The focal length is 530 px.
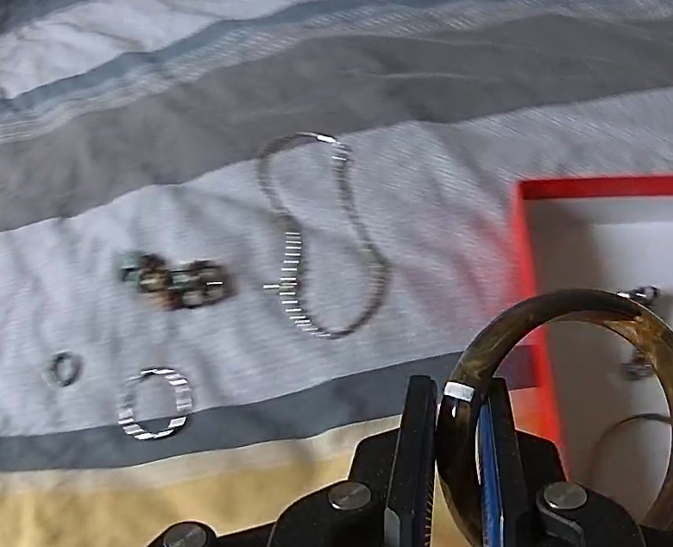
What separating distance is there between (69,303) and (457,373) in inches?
11.45

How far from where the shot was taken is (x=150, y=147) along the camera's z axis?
0.41m

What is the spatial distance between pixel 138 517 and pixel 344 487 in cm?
19.8

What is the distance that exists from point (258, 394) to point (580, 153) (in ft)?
0.84

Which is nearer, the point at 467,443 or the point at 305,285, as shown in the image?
the point at 467,443

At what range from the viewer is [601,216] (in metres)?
0.28

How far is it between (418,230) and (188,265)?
0.14 meters

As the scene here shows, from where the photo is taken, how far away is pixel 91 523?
0.23 meters

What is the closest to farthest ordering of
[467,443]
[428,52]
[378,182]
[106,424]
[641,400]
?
[467,443] → [641,400] → [106,424] → [378,182] → [428,52]

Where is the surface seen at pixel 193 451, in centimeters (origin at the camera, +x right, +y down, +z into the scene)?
(-7.4, 8.7, 24.8)

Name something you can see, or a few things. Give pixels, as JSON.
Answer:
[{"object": "silver link bracelet", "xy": [154, 400]}, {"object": "dark brown bangle", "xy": [660, 349]}, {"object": "small ring", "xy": [62, 368]}]

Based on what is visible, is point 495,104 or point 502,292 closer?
point 502,292

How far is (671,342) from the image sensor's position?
0.377 feet

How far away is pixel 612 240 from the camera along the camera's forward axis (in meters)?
0.28

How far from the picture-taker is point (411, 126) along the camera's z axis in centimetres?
36.2

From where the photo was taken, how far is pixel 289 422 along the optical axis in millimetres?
247

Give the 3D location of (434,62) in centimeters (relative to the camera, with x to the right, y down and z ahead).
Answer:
(7.7, -17.8, 41.9)

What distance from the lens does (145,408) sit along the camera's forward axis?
266 millimetres
